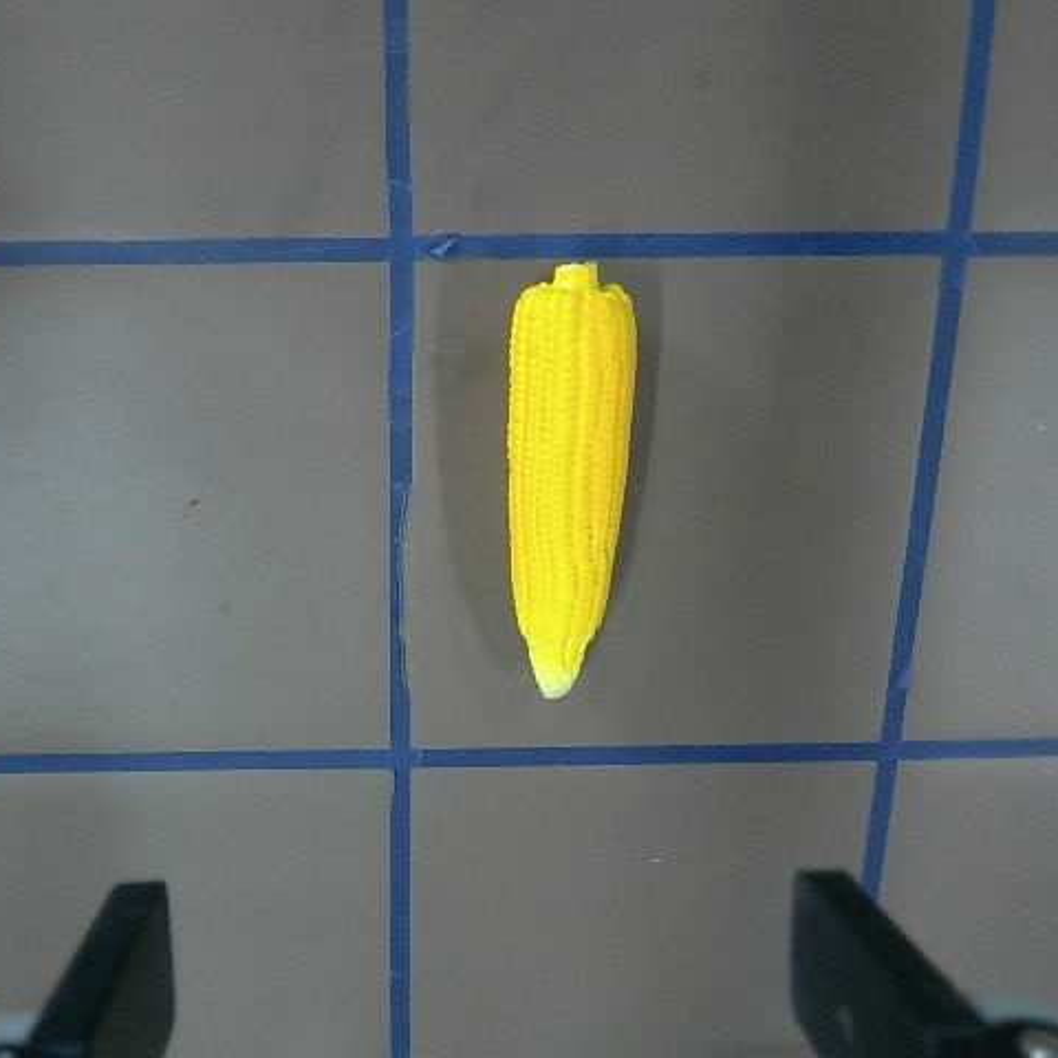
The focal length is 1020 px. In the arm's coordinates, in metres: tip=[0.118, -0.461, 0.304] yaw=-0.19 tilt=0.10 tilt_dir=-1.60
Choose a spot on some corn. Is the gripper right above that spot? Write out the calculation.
Corn: at (574, 325)
Going straight down, the gripper lands at: (419, 521)
Offset right in the picture: about 0.060 m
Offset up in the picture: about 0.086 m
Picture right, in the arm's axes = (cos(yaw), sin(yaw)) = (cos(-0.19), sin(-0.19)) = (0.982, -0.189)
Picture up, in the arm's axes = (-sin(yaw), cos(yaw)) = (0.189, 0.982)
Move = offset right * picture right + offset up * picture up = 0.060 * (0.982, -0.189) + 0.086 * (0.189, 0.982) = (0.075, 0.073) m
Goal = tip + move = (0.118, -0.461) + (0.075, 0.073) = (0.193, -0.388) m
Distance to move = sqrt(0.075^2 + 0.073^2) = 0.105 m
Lined up (within 0.02 m)? 0.105 >= 0.02, so no
